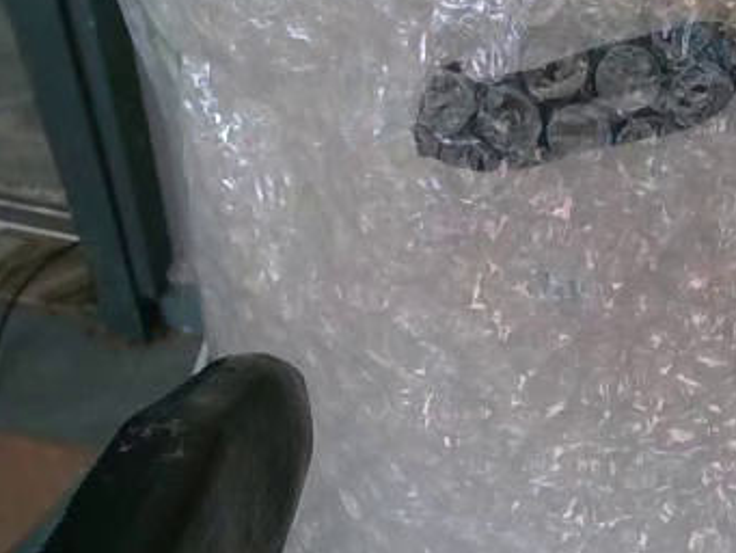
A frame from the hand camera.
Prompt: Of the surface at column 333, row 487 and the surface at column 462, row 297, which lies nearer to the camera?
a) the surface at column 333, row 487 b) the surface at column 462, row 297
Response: b

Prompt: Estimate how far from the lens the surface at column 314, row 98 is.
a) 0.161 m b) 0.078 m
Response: a

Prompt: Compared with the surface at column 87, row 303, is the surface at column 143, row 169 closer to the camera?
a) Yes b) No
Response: a

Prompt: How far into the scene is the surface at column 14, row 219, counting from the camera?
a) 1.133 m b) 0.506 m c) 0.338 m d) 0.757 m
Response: a

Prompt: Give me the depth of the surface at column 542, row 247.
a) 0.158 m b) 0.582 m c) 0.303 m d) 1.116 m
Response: a

